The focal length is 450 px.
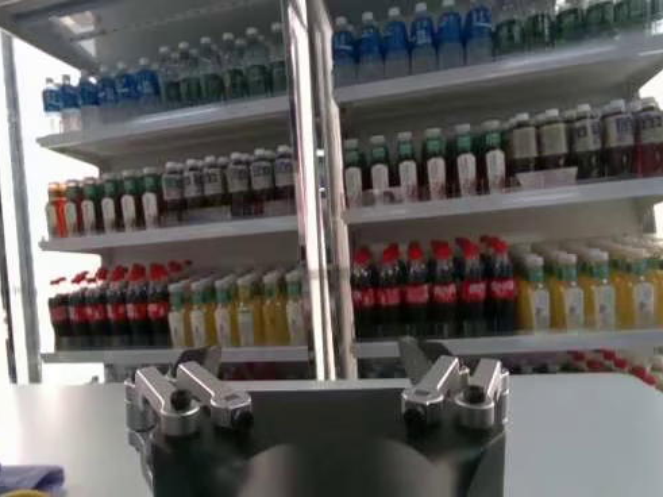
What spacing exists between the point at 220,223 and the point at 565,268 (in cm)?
88.9

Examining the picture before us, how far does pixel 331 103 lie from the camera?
3.860 ft

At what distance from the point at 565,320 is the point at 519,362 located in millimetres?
270

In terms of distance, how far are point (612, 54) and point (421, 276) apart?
0.704m

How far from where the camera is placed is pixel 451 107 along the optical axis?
1.379 meters

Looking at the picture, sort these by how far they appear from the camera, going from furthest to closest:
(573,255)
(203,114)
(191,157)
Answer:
(191,157) > (203,114) > (573,255)

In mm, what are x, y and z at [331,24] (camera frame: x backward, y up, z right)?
(-1254, 623, -3)

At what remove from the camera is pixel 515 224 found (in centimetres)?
144.8

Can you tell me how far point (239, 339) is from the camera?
125.8 centimetres

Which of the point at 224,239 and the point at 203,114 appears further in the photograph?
the point at 224,239

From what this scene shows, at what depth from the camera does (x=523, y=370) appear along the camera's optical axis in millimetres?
1307

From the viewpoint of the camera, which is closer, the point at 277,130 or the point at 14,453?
the point at 14,453

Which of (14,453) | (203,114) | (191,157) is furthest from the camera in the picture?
(191,157)

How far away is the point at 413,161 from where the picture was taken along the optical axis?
120.8cm

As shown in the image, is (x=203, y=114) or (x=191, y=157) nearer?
(x=203, y=114)

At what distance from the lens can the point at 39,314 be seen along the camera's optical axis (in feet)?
6.753

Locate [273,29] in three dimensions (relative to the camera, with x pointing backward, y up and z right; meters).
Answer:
(-1.305, 0.642, -0.172)

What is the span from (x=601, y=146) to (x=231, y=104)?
964 millimetres

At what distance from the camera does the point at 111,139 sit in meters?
1.388

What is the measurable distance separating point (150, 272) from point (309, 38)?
847mm

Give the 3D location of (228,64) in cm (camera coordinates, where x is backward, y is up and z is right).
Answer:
(-132.4, 55.1, -30.9)

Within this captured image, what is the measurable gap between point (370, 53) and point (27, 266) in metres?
1.884

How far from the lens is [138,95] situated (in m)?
1.366
